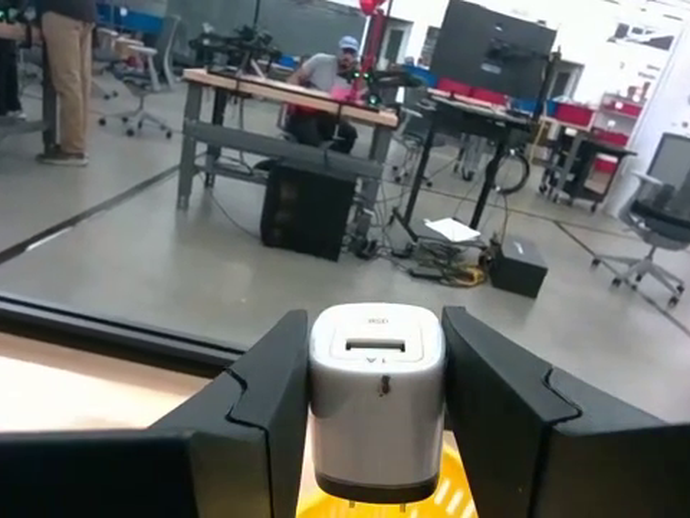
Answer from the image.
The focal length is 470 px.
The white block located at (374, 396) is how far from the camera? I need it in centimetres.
8.7 centimetres from the camera.

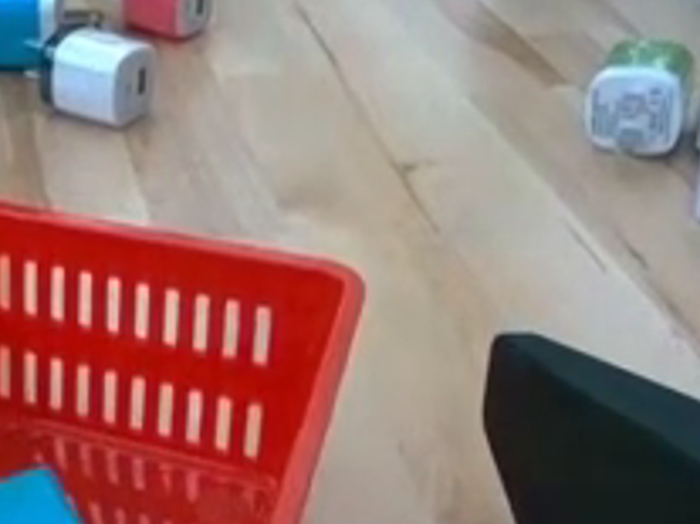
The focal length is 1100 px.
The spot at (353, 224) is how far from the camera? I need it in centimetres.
36.3 centimetres from the camera.

